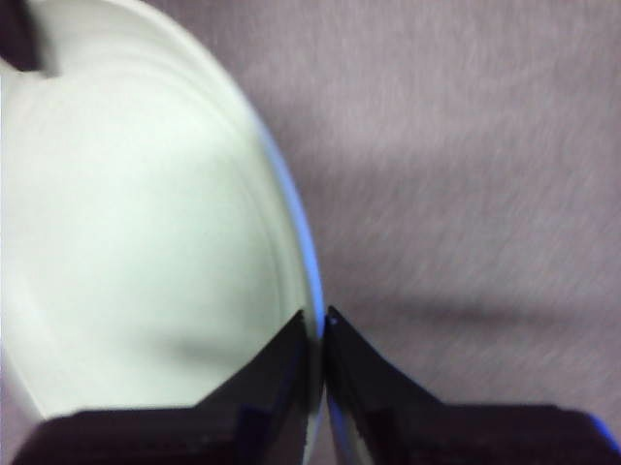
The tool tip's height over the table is 5.0 inches.
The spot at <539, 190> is 0.0 inches above the table.
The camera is 9.4 inches above the table.
